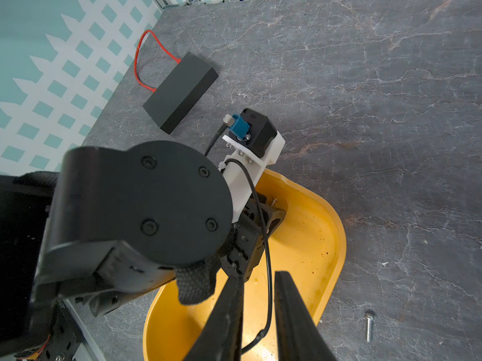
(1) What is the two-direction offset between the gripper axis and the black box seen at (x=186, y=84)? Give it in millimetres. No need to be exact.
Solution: left: 157, then up: 56
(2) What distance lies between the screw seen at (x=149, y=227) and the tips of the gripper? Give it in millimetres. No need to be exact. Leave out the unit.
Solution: 56
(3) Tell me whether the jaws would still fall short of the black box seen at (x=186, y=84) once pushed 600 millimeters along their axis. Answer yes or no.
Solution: No
